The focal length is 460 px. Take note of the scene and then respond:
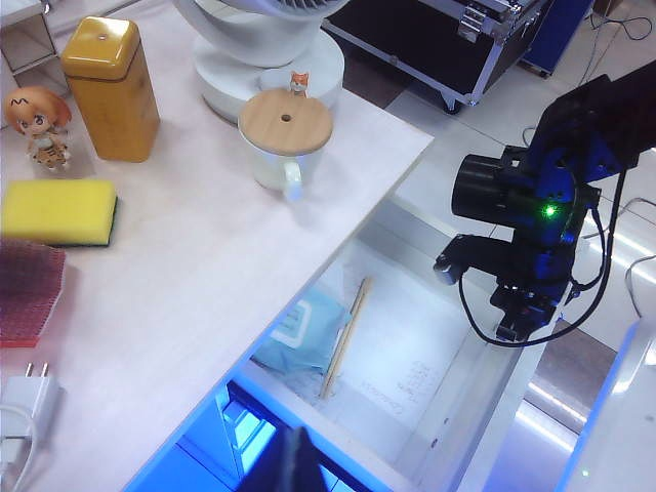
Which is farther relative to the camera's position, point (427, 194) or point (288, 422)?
point (427, 194)

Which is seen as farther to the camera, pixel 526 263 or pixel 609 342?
pixel 609 342

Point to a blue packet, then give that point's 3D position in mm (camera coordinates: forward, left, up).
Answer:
(298, 332), at (606, 50, -111)

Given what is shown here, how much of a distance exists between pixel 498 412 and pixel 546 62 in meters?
1.994

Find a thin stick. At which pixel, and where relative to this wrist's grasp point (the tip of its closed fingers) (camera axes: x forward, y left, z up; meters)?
(347,339), offset (0.542, -0.025, -0.089)

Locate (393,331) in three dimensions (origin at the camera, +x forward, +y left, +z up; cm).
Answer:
(66.0, -8.0, -12.0)

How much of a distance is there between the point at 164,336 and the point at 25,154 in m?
0.298

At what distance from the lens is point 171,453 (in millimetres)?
1062

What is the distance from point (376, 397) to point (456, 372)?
120mm

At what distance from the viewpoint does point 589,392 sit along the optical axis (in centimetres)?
128.4

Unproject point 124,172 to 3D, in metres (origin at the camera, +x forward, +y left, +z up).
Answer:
(0.551, 0.250, 0.088)

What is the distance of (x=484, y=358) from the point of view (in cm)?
62.6

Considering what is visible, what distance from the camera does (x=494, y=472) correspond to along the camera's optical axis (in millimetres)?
1132

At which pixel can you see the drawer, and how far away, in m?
[492, 411], 0.483 m

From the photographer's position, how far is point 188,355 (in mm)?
437

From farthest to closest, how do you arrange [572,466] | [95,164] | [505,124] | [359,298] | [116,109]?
[505,124]
[359,298]
[95,164]
[116,109]
[572,466]

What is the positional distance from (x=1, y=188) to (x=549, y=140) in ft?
1.830

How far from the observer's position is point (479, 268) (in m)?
0.499

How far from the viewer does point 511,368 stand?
520 mm

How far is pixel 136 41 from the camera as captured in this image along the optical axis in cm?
49.7
